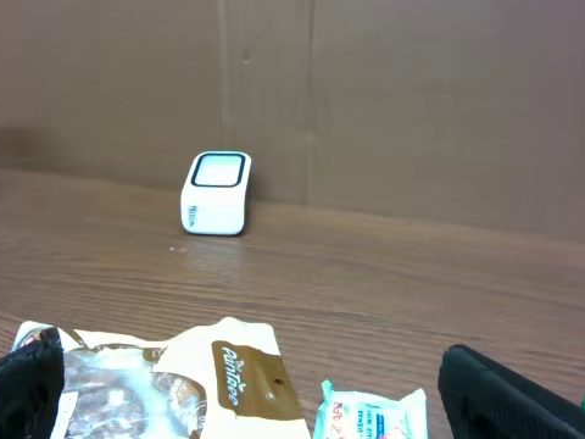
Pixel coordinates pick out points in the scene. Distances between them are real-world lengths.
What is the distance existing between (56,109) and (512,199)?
2.631ft

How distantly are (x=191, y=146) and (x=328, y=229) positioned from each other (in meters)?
0.284

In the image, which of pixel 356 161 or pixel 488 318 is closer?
pixel 488 318

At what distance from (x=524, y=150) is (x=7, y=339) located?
629mm

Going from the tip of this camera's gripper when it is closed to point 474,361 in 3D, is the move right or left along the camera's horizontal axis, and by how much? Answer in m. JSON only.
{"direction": "right", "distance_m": 0.047}

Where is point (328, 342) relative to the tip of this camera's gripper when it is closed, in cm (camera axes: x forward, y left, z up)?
(27.2, -4.2, -7.7)

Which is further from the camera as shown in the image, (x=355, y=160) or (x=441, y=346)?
(x=355, y=160)

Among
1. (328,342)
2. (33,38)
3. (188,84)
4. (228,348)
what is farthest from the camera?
(33,38)

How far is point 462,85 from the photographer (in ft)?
1.723

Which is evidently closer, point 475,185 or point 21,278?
point 21,278

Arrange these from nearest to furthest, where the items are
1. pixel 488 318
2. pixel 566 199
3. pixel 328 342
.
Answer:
1. pixel 328 342
2. pixel 488 318
3. pixel 566 199

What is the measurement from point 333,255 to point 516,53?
0.325 m

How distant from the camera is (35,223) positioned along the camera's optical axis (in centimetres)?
56.6

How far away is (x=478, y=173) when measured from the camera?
0.563 m

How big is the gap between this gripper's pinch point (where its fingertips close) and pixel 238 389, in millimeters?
211

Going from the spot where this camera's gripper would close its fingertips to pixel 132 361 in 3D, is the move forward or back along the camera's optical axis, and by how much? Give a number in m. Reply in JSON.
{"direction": "forward", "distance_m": 0.222}

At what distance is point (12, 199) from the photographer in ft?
2.149

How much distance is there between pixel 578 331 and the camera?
39.5 cm

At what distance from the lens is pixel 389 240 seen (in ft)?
1.797

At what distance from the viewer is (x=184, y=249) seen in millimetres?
510

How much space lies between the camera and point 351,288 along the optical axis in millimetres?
445

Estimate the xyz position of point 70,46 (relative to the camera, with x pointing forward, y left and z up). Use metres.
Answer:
(0.665, 0.398, 0.309)

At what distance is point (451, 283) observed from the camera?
1.509 ft

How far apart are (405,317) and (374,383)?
0.096 metres

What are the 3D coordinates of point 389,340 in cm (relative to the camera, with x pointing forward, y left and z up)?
(37.0, -8.7, -11.0)

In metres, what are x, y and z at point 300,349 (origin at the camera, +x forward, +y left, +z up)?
(0.355, -0.006, -0.116)

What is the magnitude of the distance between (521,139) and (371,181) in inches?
7.67
